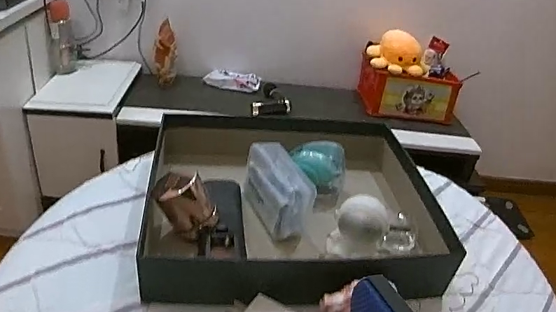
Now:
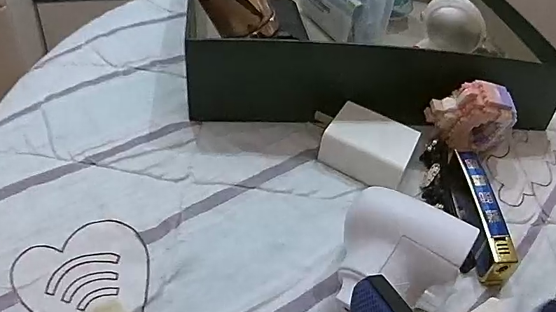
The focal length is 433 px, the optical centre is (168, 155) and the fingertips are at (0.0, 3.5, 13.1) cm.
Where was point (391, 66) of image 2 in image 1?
[293, 272]
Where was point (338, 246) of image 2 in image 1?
out of view
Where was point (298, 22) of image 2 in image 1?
[237, 208]
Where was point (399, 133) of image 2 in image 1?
out of view
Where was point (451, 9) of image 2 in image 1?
[358, 213]
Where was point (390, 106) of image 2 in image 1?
[294, 295]
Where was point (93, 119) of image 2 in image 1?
[70, 295]
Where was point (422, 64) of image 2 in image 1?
[322, 266]
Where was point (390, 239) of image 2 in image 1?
out of view
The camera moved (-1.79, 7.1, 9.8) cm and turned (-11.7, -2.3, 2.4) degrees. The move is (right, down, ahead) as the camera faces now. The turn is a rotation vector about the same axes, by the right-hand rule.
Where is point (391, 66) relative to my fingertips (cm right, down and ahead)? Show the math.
In image 1: (293, 272)
Lens distortion: too large to triangulate
Depth ≈ 22.0 cm
Right of the camera ≈ 12.8 cm
Down from the camera ≈ -5.1 cm
From the fingertips = (right, down, depth) − fingertips = (12.8, -5.1, 22.0) − (0.0, 3.5, 13.1) = (12.8, -8.6, 8.9) cm
Is that point where the fingertips would close? no
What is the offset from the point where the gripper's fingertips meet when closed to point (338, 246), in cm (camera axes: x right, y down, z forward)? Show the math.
In image 1: out of view, so can't triangulate
Depth ≈ 18.8 cm
Right of the camera ≈ 8.0 cm
Down from the camera ≈ 4.3 cm
From the fingertips = (right, down, depth) − fingertips = (8.0, 4.3, 18.8) − (0.0, 3.5, 13.1) = (8.0, 0.8, 5.7) cm
Is that point where the fingertips would close? no
